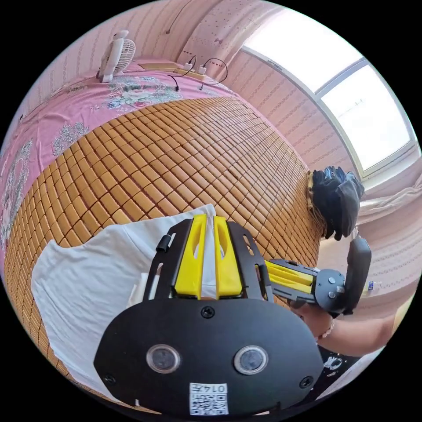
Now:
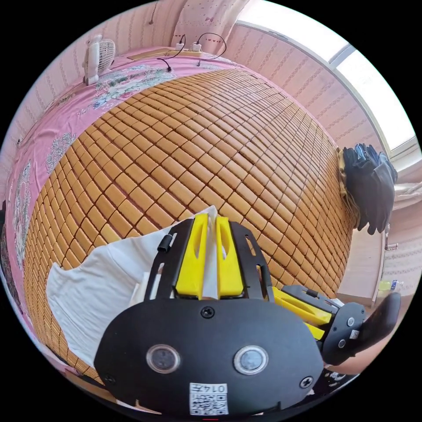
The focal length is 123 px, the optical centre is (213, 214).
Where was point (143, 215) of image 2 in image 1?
[155, 205]
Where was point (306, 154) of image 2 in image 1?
[278, 175]
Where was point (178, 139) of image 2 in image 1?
[184, 153]
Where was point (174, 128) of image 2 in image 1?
[181, 144]
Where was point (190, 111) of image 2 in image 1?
[193, 132]
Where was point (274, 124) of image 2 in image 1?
[255, 150]
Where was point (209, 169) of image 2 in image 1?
[205, 180]
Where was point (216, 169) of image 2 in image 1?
[211, 180]
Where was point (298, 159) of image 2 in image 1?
[272, 178]
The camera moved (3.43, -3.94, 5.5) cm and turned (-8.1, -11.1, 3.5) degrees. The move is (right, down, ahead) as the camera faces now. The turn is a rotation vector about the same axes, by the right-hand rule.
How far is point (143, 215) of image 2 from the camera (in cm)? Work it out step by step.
Same point in image 1: (155, 205)
Lens distortion: too large to triangulate
Depth by eye ≈ 15.2 cm
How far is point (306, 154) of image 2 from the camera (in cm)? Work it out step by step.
Same point in image 1: (278, 175)
Lens distortion: too large to triangulate
Depth by eye ≈ 27.1 cm
